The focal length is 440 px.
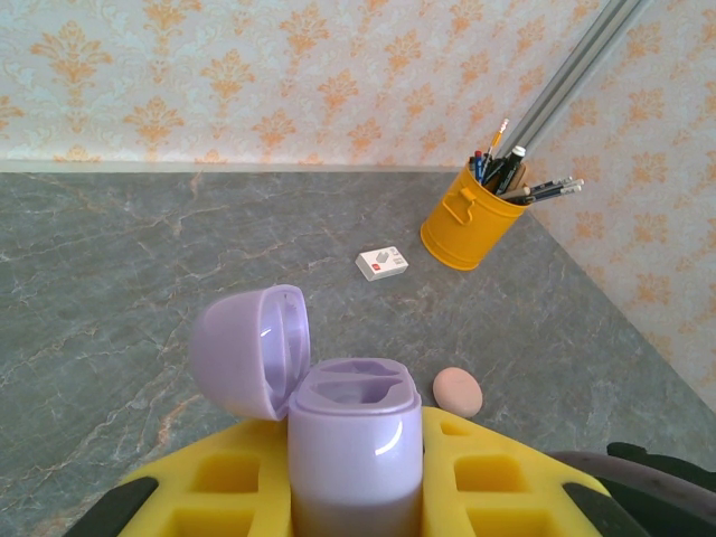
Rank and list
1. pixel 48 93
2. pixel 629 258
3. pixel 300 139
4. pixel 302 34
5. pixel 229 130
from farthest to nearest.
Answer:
pixel 629 258 → pixel 300 139 → pixel 229 130 → pixel 302 34 → pixel 48 93

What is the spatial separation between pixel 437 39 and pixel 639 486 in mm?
555

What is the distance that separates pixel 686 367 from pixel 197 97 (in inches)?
30.31

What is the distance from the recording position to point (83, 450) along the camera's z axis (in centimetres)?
28.0

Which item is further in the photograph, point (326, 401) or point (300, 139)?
point (300, 139)

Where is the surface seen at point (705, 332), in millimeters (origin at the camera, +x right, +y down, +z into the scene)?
(511, 92, 632)

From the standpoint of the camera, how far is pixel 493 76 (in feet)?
2.19

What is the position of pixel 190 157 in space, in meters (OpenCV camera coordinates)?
(-0.192, -0.133, 0.520)

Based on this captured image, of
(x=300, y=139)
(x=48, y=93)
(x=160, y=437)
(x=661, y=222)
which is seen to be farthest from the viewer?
(x=661, y=222)

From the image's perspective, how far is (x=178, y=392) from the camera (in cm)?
32.7

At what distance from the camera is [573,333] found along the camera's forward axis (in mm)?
576

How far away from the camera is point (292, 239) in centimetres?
48.4

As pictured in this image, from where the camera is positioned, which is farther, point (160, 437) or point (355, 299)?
point (355, 299)

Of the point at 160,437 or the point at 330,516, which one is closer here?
the point at 330,516

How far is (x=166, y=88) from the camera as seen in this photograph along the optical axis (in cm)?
44.6

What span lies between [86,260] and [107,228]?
41mm

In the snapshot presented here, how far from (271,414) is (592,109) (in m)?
0.82

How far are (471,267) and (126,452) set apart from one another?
0.43 m

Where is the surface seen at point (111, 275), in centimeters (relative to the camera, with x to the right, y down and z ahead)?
(-20.3, 0.5, 36.9)

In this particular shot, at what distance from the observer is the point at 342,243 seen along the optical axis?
0.51 meters

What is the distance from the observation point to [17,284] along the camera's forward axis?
33.2 cm

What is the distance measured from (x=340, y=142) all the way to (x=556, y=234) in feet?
1.44

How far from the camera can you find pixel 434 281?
53.3 centimetres
